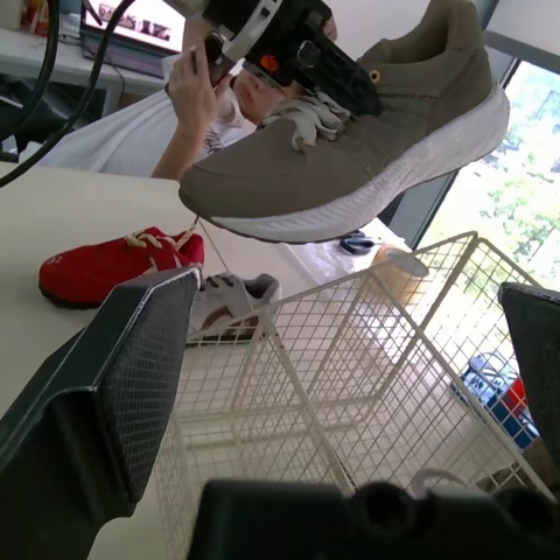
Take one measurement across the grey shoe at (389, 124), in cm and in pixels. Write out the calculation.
Physical span ≈ 18.5 cm
Opposite edges: (235, 230), (487, 58)
Span in pixels = √((487 - 235)² + (230 - 58)²) = 305 px
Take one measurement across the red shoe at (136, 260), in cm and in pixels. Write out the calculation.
Physical span ≈ 16.3 cm
Opposite edges: (42, 292), (201, 238)
Span in pixels = √((201 - 42)² + (292 - 238)²) = 168 px
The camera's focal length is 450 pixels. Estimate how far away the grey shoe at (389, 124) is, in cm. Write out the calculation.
Depth = focal length × physical span / span in pixels = 450 × 18.5 / 305 = 27.3 cm
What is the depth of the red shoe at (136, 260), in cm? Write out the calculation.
Depth = focal length × physical span / span in pixels = 450 × 16.3 / 168 = 43.7 cm
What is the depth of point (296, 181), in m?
0.272
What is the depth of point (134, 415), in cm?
6.9
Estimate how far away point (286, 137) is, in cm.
28.4
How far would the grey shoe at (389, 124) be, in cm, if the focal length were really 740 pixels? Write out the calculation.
Depth = focal length × physical span / span in pixels = 740 × 18.5 / 305 = 44.9 cm
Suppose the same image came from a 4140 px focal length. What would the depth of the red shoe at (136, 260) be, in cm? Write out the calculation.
Depth = focal length × physical span / span in pixels = 4140 × 16.3 / 168 = 401.7 cm
